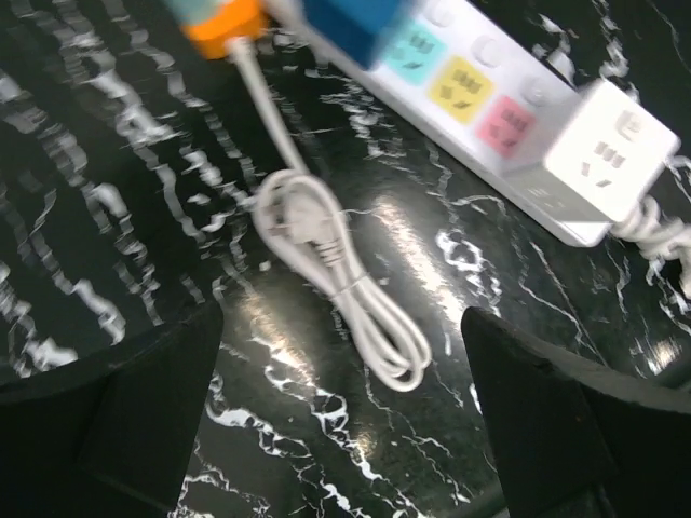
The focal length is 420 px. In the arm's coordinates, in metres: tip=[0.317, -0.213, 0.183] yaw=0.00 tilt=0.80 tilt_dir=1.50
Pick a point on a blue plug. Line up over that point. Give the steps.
Blue plug: pixel (358, 26)
Spot straight below the gripper: (327, 276)
Gap right in the picture ≈ 0.012 m
Gap up in the picture ≈ 0.139 m
Picture right, in the arm's axes = (cos(yaw), sin(yaw)) = (cos(0.00), sin(0.00)) = (1.000, 0.000)
Picture up, in the arm's axes = (-sin(yaw), cos(yaw)) = (0.000, 1.000)
Move = gap right · picture right + gap up · picture up = 0.012 · (1.000, 0.000) + 0.139 · (0.000, 1.000) = (0.012, 0.139) m
Target = tip + move = (0.317, -0.213) + (0.012, 0.139) = (0.329, -0.074) m
Distance to move = √(0.012² + 0.139²) = 0.140 m
Lined up already (within 0.02 m)? 0.140 ≥ 0.02, so no
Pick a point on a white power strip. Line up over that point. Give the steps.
White power strip: pixel (469, 86)
Spot straight below the gripper: (327, 276)
Gap right in the picture ≈ 0.092 m
Gap up in the picture ≈ 0.130 m
Picture right, in the arm's axes = (cos(yaw), sin(yaw)) = (cos(0.00), sin(0.00)) = (1.000, 0.000)
Picture up, in the arm's axes = (-sin(yaw), cos(yaw)) = (0.000, 1.000)
Move = gap right · picture right + gap up · picture up = 0.092 · (1.000, 0.000) + 0.130 · (0.000, 1.000) = (0.092, 0.130) m
Target = tip + move = (0.317, -0.213) + (0.092, 0.130) = (0.409, -0.083) m
Distance to move = √(0.092² + 0.130²) = 0.159 m
Lined up already (within 0.02 m)? 0.159 ≥ 0.02, so no
